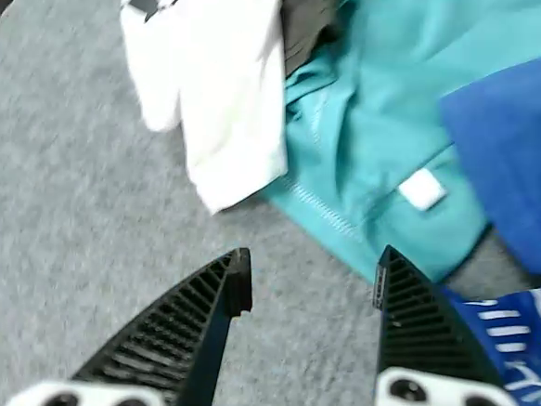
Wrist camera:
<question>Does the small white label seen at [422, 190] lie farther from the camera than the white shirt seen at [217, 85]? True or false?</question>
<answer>False.</answer>
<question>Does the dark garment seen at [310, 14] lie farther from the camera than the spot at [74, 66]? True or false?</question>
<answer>False.</answer>
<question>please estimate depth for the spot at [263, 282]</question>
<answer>23.0 centimeters.</answer>
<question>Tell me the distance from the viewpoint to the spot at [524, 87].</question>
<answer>19.8 centimeters.</answer>
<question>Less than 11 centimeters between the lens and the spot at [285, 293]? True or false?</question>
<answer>False.</answer>
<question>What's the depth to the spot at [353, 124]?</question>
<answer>22.9 centimeters.</answer>
